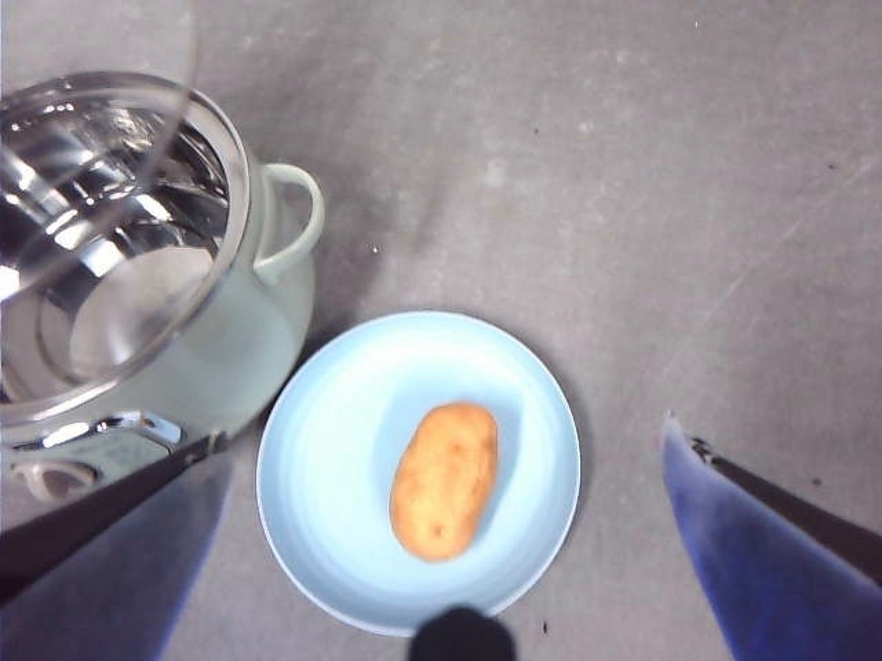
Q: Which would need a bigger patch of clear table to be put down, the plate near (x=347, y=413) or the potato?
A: the plate
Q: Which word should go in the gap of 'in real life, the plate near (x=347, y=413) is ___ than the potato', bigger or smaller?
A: bigger
